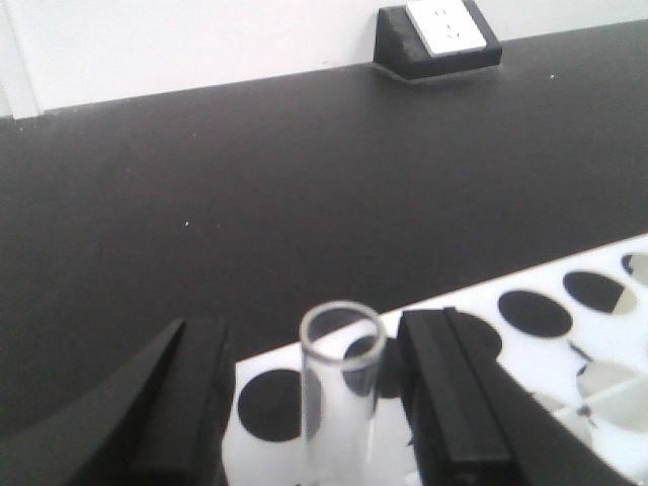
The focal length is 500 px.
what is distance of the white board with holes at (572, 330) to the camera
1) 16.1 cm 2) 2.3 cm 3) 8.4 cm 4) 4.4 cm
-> 1
